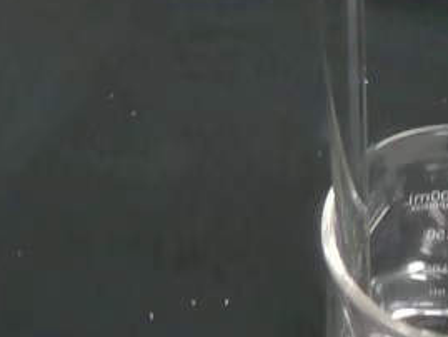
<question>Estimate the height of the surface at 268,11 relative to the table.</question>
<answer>roughly 0 mm</answer>
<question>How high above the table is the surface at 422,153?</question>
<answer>roughly 89 mm</answer>
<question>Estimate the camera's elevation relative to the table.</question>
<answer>roughly 294 mm</answer>
